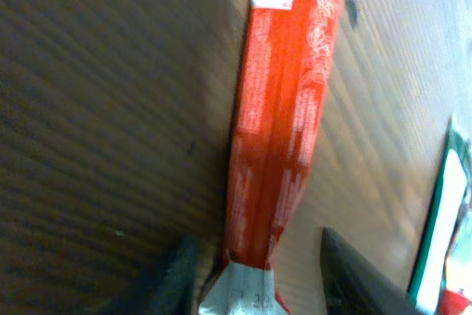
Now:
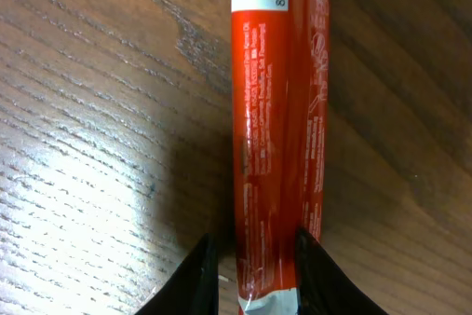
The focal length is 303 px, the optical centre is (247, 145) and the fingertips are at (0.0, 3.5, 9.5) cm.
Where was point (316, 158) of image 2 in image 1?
[303, 127]
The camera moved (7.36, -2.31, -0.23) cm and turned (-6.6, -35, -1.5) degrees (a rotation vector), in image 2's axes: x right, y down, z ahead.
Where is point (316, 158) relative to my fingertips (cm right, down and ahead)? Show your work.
Same point in image 1: (303, 127)
Lens distortion: small
Without the rotation = (303, 127) rotated by (6.6, 35, 1.5) degrees = (560, 81)
Shift in x = 560 - 316 = 244 px
Pixels from centre = 560 - 247 = 313 px
Depth = (focal length × move right - pixels from centre × move ahead) / shift = (303 × 7.36 - 313 × (-0.23)) / 244 = (2230.08 - (-71.99)) / 244 = 2302.07 / 244 = 9.4 cm
Right of the camera = (x - centre x) × depth / focal length = (316 - 247) × 9.4 / 303 = 2.1 cm
Down from the camera = (y - centre y) × depth / focal length = (158 - 145) × 9.4 / 303 = 0.4 cm
Offset = (right, down, depth) - fingertips = (2.1, 0.4, 9.4) - (0.0, 3.5, 9.5) = (2.1, -3.1, -0.1) cm
Between the fingers? no
